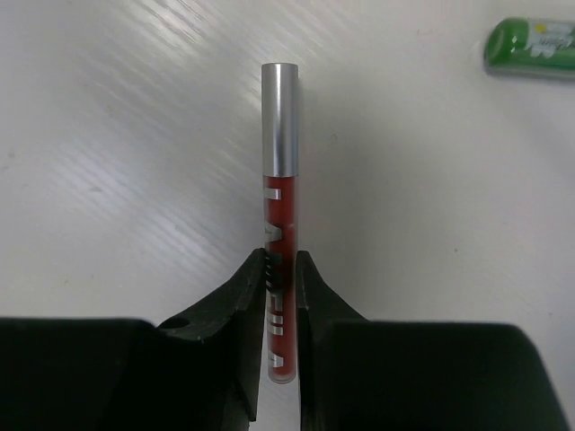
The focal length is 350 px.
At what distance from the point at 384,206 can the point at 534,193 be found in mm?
68

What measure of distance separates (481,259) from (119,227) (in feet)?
0.545

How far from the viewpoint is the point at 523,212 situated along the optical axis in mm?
158

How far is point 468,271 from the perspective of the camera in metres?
0.165

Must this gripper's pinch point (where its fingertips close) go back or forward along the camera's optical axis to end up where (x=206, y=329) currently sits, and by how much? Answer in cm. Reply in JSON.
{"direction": "back", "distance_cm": 8.1}

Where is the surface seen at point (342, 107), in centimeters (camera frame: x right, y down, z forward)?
(2.0, -4.4, 14.6)

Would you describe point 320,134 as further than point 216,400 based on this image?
Yes

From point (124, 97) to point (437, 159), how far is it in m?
0.134

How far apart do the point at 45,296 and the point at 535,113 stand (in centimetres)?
23.6

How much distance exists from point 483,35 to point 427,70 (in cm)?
2.6

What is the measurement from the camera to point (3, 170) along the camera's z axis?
151 millimetres

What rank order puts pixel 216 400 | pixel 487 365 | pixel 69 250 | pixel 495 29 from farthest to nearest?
pixel 69 250
pixel 495 29
pixel 216 400
pixel 487 365

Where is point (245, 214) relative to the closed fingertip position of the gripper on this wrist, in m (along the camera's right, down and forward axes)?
(-0.016, -0.019, 0.007)

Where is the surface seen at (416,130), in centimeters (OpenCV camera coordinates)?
(5.1, -3.5, 14.8)

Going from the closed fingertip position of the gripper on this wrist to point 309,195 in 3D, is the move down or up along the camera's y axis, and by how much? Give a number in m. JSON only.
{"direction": "up", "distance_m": 0.027}

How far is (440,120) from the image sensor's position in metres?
0.148

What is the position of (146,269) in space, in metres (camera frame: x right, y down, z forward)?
(-0.069, 0.026, 0.163)

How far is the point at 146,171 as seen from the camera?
0.497 ft

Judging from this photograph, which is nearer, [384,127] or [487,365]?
[487,365]

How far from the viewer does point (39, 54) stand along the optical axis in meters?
0.140

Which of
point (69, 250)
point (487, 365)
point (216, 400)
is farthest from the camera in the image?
point (69, 250)

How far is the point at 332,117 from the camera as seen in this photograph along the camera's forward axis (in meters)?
0.147

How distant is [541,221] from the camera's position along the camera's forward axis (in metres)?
0.159

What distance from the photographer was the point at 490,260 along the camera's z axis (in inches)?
6.44

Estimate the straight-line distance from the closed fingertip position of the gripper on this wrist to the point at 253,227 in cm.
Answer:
2.0

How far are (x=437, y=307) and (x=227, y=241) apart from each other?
0.345ft
